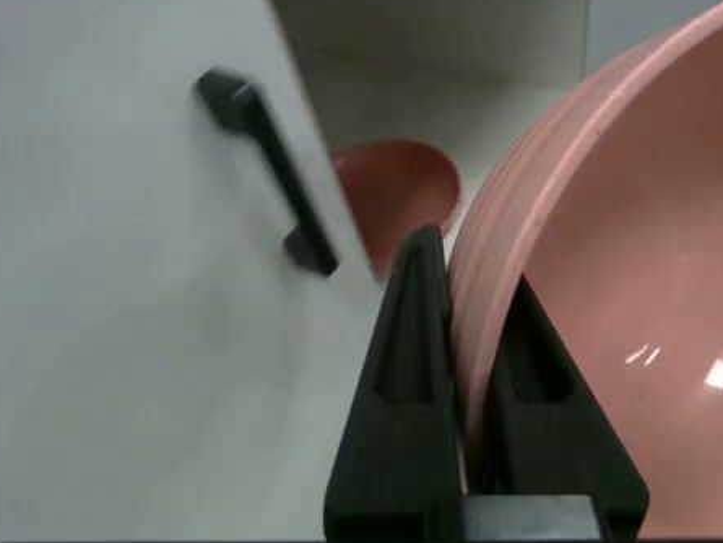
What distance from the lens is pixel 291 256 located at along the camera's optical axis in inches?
10.25

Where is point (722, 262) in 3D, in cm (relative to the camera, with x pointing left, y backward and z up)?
(-11.0, -15.0, 0.3)

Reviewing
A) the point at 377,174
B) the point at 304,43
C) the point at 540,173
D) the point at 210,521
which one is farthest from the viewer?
the point at 304,43

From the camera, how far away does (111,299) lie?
0.629 ft

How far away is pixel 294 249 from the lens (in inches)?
10.08

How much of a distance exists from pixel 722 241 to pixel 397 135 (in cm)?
47.6

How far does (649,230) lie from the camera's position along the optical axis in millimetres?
146

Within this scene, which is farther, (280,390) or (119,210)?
(280,390)

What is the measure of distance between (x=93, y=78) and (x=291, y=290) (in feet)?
0.43

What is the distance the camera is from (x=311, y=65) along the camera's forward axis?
0.77 metres

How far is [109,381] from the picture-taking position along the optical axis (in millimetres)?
200

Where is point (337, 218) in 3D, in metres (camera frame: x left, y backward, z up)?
(0.012, -0.286, 0.028)

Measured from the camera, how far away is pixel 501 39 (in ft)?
1.86

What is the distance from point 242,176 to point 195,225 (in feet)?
0.09

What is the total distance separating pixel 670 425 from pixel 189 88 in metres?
0.19

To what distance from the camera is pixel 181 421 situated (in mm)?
232

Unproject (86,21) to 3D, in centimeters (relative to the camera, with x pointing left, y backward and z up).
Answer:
(7.7, -15.9, 7.1)

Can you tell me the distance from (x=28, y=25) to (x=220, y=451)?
0.18 metres

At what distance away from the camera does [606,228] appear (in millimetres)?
142

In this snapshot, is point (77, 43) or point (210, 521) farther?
point (210, 521)

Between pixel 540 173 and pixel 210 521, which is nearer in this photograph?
pixel 540 173

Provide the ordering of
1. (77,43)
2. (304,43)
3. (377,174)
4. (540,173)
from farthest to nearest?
(304,43) > (377,174) > (77,43) > (540,173)

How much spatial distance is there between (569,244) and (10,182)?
15.5 cm
